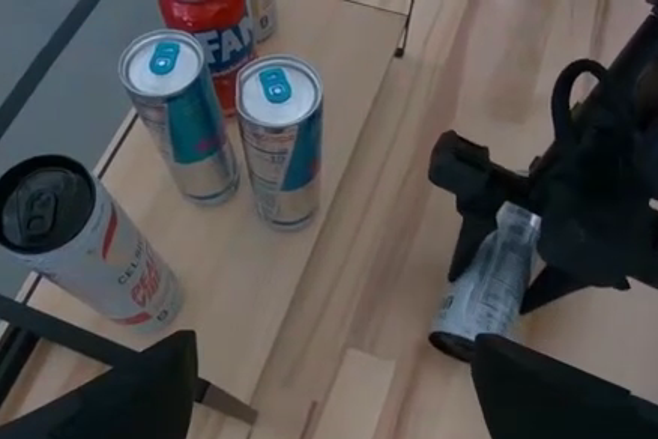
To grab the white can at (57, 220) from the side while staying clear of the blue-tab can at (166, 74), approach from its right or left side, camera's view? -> left
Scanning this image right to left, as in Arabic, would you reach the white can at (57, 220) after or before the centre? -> after
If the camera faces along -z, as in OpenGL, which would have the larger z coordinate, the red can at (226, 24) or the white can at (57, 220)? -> the white can
